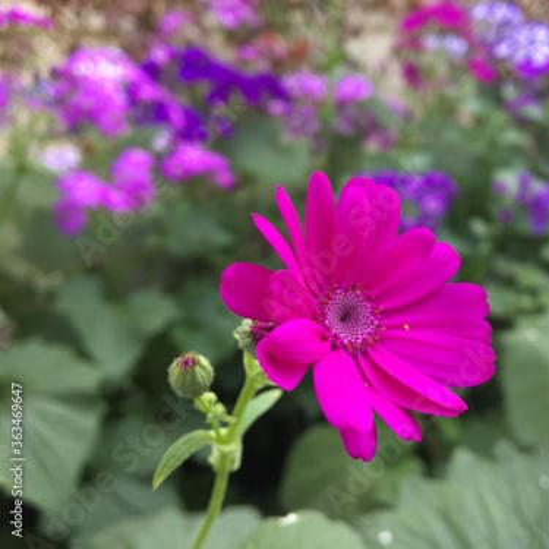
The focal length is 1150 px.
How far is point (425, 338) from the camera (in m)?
0.19
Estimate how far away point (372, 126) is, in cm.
52.3
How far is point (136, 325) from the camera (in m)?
0.39
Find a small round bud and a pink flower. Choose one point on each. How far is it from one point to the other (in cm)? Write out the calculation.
Small round bud: at (191, 375), depth ≈ 19.3 cm
Pink flower: at (363, 314), depth ≈ 19.6 cm
Gap across the image ≈ 3.1 cm
Depth gap = 19.6 - 19.3 = 0.3 cm
Straight-line distance = sqrt(gap across the image^2 + depth gap^2) = sqrt(3.1^2 + 0.3^2) = 3.1 cm
